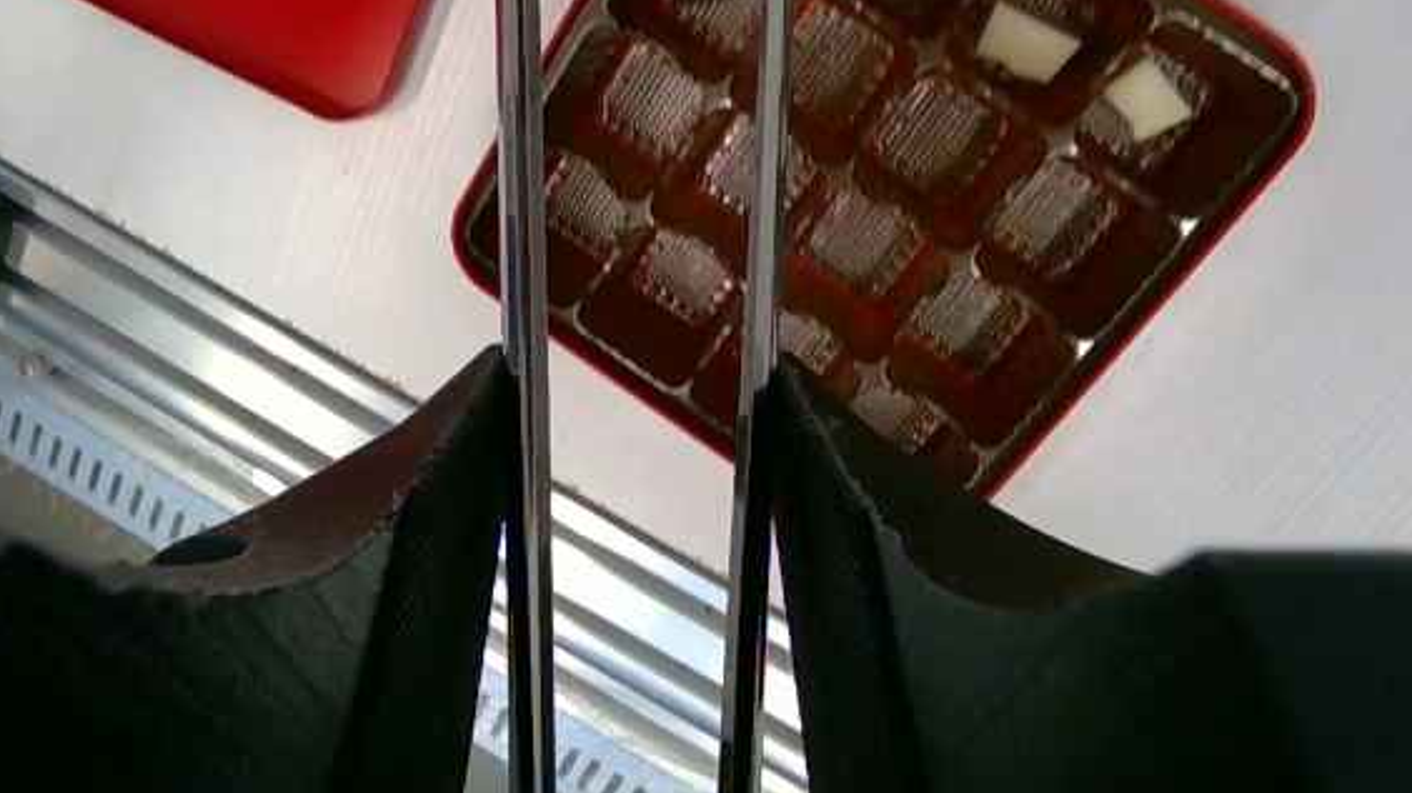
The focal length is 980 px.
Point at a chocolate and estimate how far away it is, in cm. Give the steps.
Pixel: (1020, 38)
Endpoints: (986, 25), (1062, 65)
Apparent size = sqrt((1062 - 986)^2 + (65 - 25)^2) = 86 px
Physical size: about 2.4 cm
Depth = focal length * physical size / apparent size = 980 * 2.4 / 86 = 27.3 cm
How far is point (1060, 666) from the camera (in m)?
0.046
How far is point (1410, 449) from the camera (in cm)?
31.0
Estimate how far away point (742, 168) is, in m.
0.326
